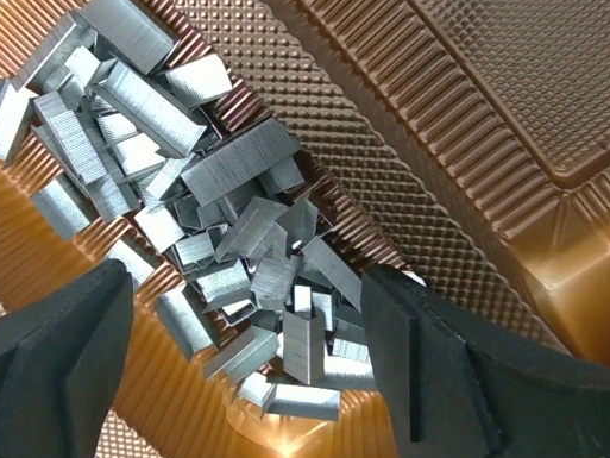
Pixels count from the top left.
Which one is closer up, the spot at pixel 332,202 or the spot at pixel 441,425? Closer: the spot at pixel 441,425
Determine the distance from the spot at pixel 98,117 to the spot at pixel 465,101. About 11.2 cm apart.
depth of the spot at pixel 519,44 Depth: 14.6 cm.
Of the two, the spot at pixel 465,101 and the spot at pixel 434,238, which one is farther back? The spot at pixel 465,101 sits farther back.
